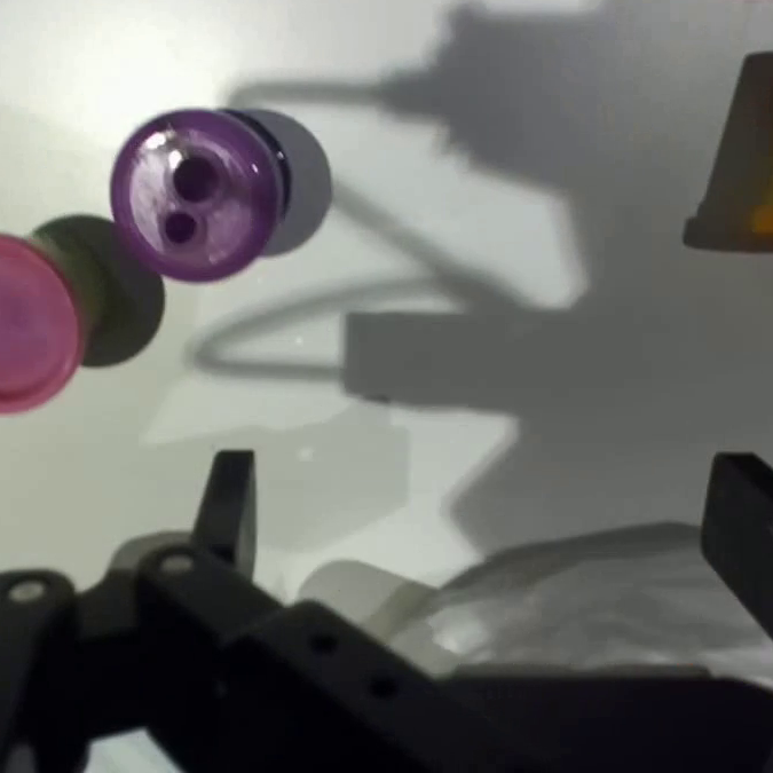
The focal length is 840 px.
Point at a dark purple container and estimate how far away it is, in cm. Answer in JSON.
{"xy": [202, 175], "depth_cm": 21.8}
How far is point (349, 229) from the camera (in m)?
0.278
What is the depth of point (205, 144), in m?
0.216
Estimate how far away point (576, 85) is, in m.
0.263
